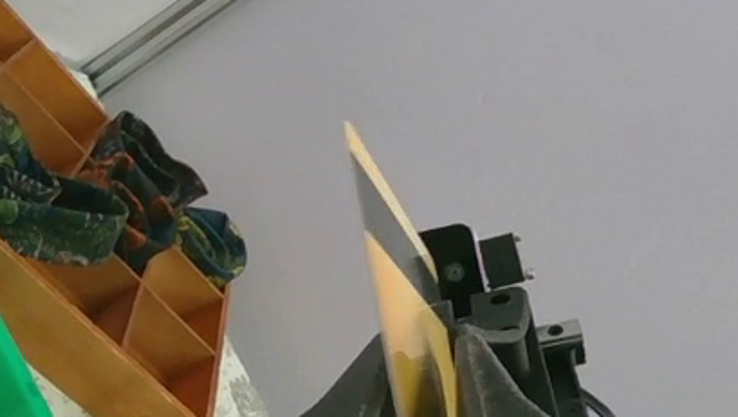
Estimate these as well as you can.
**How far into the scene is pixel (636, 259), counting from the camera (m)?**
Somewhere near 0.728 meters.

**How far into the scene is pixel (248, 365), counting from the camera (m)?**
Somewhere near 0.815 meters.

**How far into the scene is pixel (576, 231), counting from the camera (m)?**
Somewhere near 0.747 meters.

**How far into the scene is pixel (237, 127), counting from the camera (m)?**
Somewhere near 0.855 meters.

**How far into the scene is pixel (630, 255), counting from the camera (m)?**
Somewhere near 0.730 meters.

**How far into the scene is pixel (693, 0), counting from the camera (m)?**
Somewhere near 0.740 meters.

